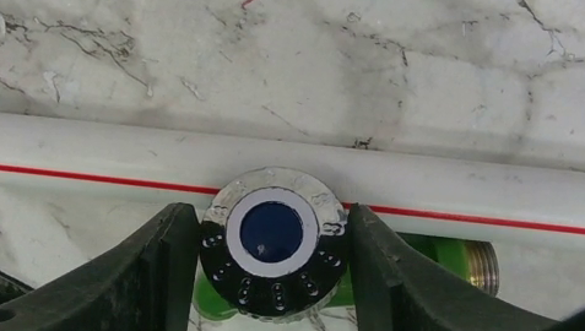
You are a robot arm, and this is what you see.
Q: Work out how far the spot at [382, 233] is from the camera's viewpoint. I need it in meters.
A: 0.119
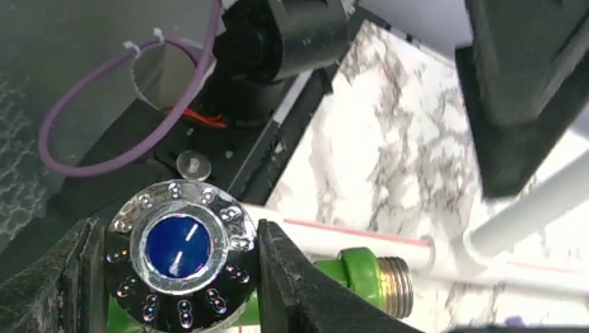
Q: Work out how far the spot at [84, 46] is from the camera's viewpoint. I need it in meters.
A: 0.488
